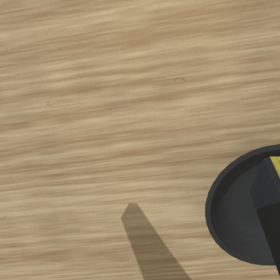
closer to camera: the bowl at (239, 210) or the point at (31, 26)? -> The point at (31, 26).
Depth of the point at (121, 16) from the viewer (mm)? -> 161 mm.
What's the depth to the point at (244, 117) (mm)? -> 176 mm.
Quick one: the point at (28, 197) nearer the lens than the point at (75, 3)? -> No.
How far away from the viewer does the point at (81, 101) sit (mm)? -> 178 mm.
Work out how far the bowl at (239, 210) is from the point at (121, 16). Give it in mm. -> 135 mm.
Give the depth of the point at (31, 152) relative to the camera. Give it in mm. -> 190 mm.
